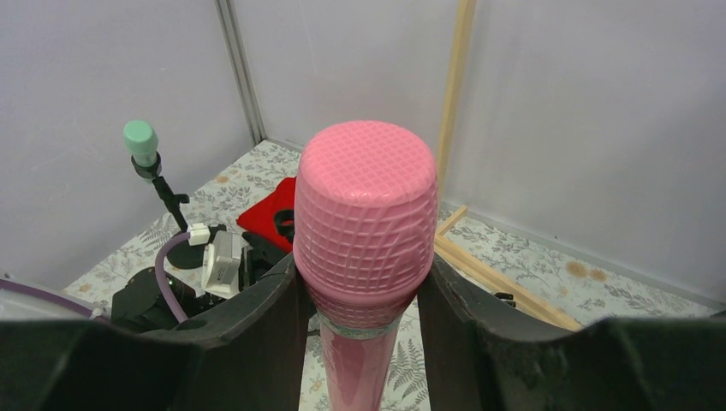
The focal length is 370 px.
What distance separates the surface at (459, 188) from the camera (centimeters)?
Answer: 83.9 cm.
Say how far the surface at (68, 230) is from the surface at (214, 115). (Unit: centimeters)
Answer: 40.7 cm.
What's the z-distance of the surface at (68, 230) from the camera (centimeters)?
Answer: 73.2 cm.
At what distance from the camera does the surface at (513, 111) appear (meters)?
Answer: 0.662 m.
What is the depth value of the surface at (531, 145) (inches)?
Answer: 26.9 in.
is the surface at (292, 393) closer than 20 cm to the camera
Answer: Yes.
